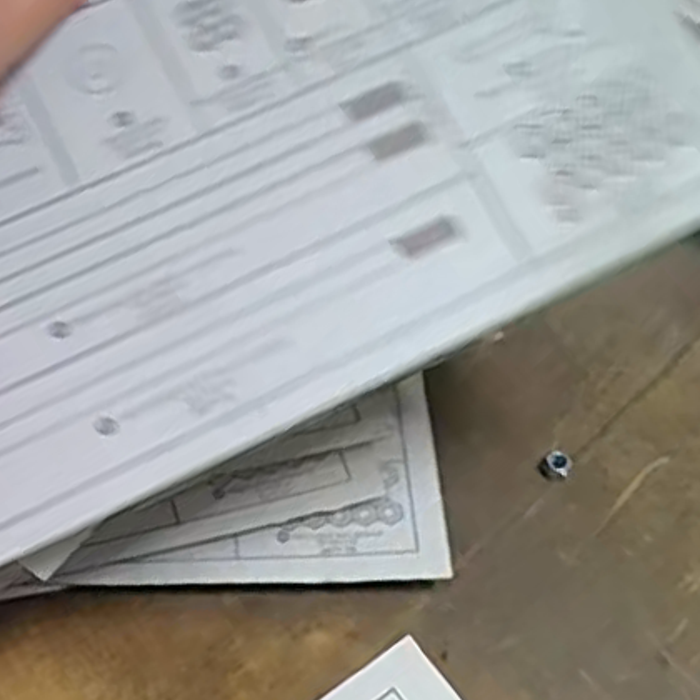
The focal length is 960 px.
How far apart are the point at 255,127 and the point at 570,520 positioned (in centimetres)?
30.9

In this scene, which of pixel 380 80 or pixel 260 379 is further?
pixel 380 80

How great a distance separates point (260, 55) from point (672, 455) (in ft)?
1.197

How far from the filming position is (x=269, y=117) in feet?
1.353

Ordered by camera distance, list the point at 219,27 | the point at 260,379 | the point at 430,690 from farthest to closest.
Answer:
the point at 430,690 → the point at 219,27 → the point at 260,379

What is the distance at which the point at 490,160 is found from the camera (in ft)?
1.374

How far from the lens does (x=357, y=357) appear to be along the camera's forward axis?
38.5 cm

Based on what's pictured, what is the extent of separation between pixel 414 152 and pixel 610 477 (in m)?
0.279

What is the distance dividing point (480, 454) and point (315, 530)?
120 mm

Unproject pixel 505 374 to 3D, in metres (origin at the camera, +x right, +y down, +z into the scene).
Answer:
(0.101, 0.016, 0.628)

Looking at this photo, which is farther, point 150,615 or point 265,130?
point 150,615

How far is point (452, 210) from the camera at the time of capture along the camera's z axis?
410mm

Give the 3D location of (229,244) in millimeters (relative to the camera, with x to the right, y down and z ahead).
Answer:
(-50, -44, 397)

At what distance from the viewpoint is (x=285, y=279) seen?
0.395 metres

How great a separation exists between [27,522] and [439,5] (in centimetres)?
28.4

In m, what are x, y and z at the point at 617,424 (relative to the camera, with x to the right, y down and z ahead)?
(0.172, 0.048, 0.625)

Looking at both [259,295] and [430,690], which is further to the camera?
[430,690]

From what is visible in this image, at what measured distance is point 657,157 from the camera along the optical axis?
16.73 inches

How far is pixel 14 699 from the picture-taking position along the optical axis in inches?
18.89

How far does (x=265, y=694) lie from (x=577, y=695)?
0.166 metres

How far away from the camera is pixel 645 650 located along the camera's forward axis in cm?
52.7

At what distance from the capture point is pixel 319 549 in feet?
1.744

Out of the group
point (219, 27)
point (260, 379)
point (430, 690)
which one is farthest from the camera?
point (430, 690)
